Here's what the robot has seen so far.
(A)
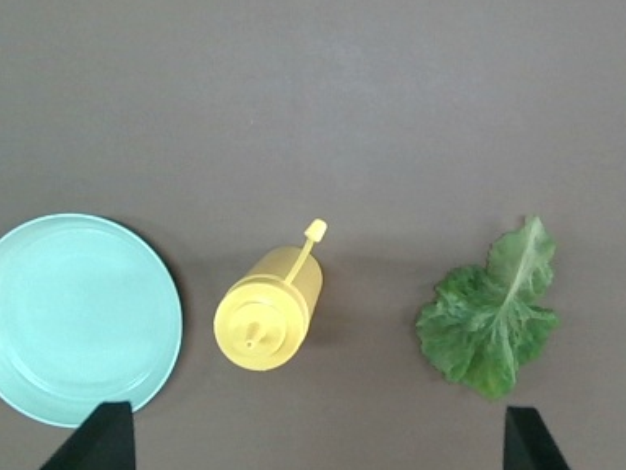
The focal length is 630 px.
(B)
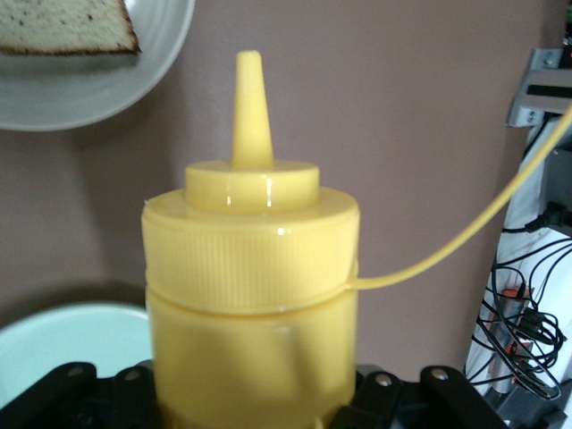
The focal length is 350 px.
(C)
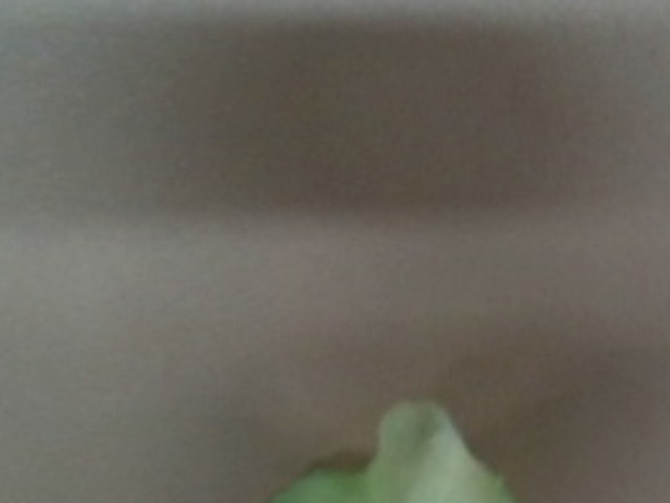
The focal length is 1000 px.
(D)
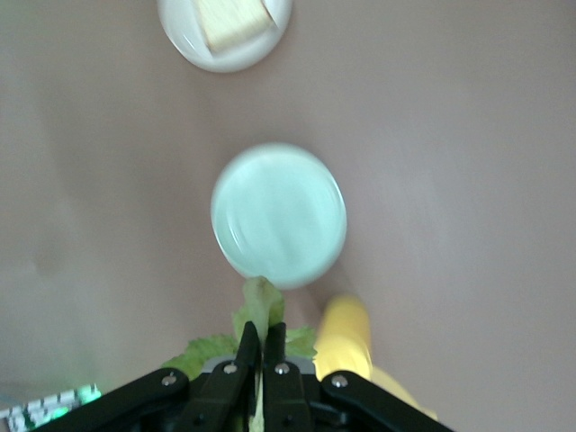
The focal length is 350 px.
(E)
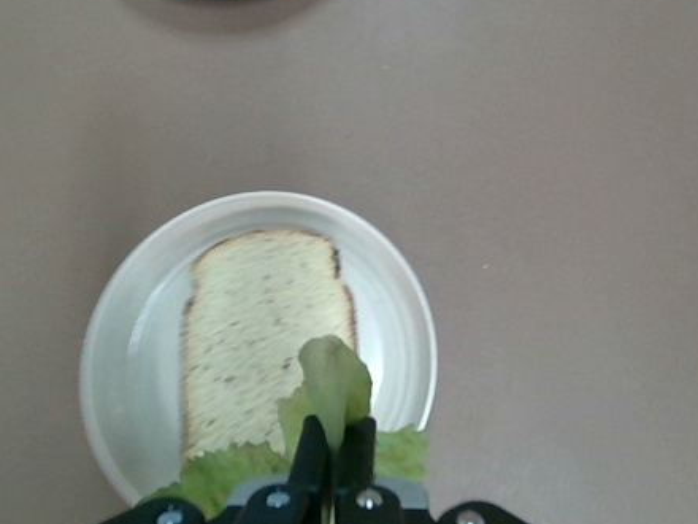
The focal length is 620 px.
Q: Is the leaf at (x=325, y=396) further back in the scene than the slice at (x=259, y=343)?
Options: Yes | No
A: No
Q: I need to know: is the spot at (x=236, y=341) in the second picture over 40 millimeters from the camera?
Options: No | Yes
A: Yes
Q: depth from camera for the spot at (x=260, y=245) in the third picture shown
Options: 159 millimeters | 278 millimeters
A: 159 millimeters
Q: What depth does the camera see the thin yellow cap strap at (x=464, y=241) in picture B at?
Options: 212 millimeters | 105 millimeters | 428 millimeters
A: 428 millimeters
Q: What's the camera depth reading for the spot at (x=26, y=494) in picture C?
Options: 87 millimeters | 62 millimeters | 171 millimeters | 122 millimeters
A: 171 millimeters
